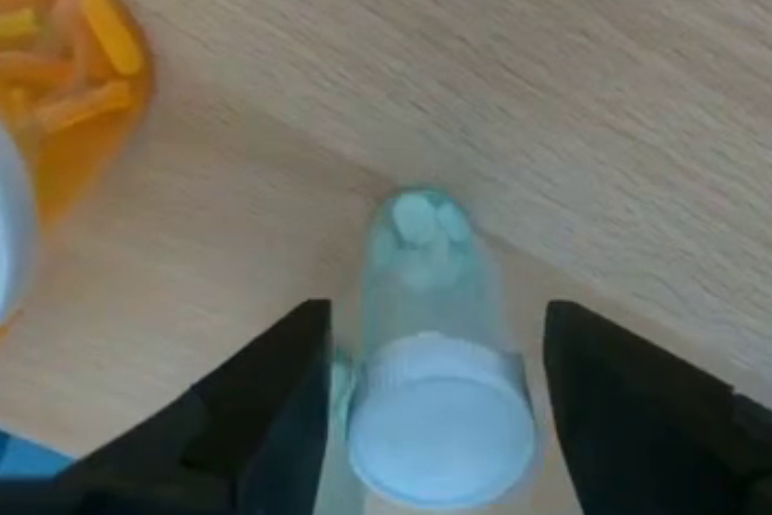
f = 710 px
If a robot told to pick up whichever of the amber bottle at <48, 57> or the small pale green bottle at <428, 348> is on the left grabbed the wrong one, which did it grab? the small pale green bottle
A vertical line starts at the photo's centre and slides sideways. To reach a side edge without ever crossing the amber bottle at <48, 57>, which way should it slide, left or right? right
